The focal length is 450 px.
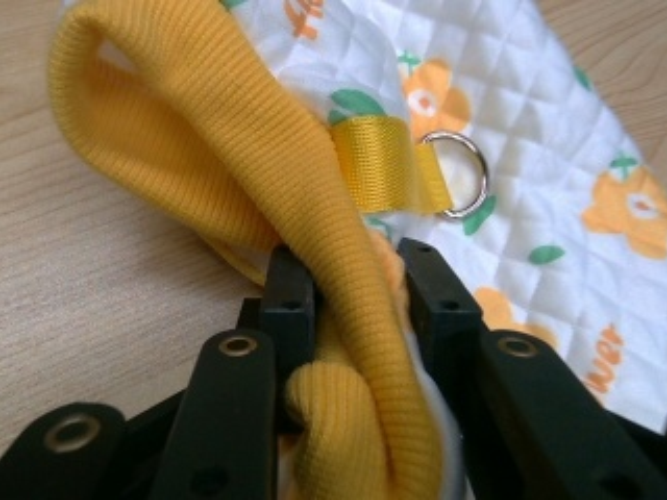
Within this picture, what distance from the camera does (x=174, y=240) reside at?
4.59 inches

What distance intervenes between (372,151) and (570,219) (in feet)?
0.23

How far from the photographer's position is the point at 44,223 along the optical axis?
0.11 m

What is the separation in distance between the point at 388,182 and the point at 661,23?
200 millimetres

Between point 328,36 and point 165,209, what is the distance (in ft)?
0.17

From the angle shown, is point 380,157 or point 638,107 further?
point 638,107

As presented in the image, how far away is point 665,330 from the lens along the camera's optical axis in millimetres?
112

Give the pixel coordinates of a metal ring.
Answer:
(453,173)

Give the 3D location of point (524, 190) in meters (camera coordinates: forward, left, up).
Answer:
(0.125, -0.051, 0.016)

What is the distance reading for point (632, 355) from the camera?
0.11m

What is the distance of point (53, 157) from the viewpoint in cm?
11.7

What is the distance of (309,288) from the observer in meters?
0.08

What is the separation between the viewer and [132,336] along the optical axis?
0.10 meters

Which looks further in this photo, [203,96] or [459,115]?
[459,115]

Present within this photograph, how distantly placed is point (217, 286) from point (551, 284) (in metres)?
0.08

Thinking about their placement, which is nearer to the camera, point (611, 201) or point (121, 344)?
point (121, 344)

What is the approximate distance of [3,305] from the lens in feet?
0.33

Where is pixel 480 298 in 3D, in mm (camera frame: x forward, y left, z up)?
(121, -38, -13)
